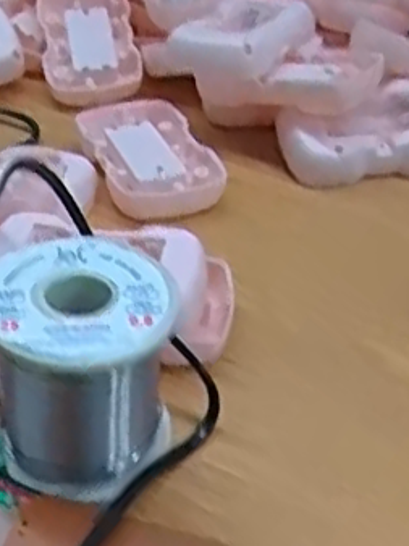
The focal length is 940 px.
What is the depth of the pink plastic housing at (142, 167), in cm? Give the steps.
Edges: (86, 154), (217, 155)
Actual size ≈ 6.5 cm
Apparent size = √((217 - 86)² + (155 - 154)²) = 131 px
Depth = focal length × actual size / apparent size = 940 × 6.5 / 131 = 46.6 cm
